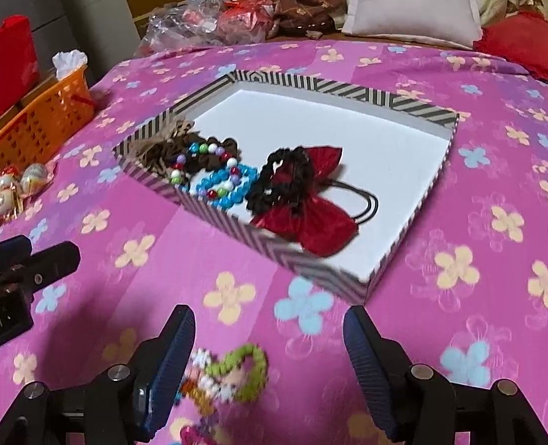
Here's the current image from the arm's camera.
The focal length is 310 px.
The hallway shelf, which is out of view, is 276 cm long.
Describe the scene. A shallow box with a striped rim sits on a flowery cloth, holding a few hair accessories and beaded pieces. More colourful beaded items lie in front of it, between dark gripper fingers. A basket, some plastic bags and cushions are visible towards the back.
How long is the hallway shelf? The hallway shelf is 276 cm long.
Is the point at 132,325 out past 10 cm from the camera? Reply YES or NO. YES
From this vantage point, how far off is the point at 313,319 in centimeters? 19.0
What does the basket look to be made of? Plastic
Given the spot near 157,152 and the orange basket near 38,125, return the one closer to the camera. spot near 157,152
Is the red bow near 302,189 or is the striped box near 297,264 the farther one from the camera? red bow
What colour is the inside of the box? The inside of the box is white.
